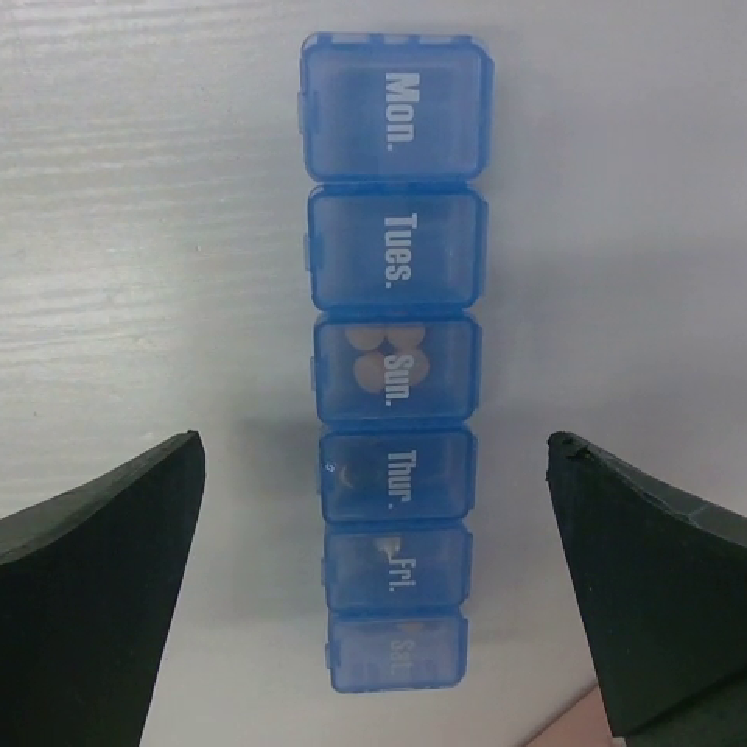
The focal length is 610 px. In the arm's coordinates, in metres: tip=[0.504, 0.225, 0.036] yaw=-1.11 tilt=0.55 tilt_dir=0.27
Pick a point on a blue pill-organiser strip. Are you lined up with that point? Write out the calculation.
Blue pill-organiser strip: pixel (394, 358)
Going straight down, the gripper lands at: (374, 441)
Error right in the image ≈ 0.005 m
Error up in the image ≈ 0.022 m
Image right, in the arm's axes = (cos(yaw), sin(yaw)) = (cos(-1.11), sin(-1.11)) = (0.445, -0.896)
Image up, in the arm's axes = (-sin(yaw), cos(yaw)) = (0.896, 0.445)
Move = error right × image right + error up × image up = 0.005 × (0.445, -0.896) + 0.022 × (0.896, 0.445) = (0.022, 0.005) m
Goal = tip + move = (0.504, 0.225) + (0.022, 0.005) = (0.526, 0.230) m
Length of the move = √(0.022² + 0.005²) = 0.023 m
Lined up (within 0.02 m)? 0.023 ≥ 0.02, so no
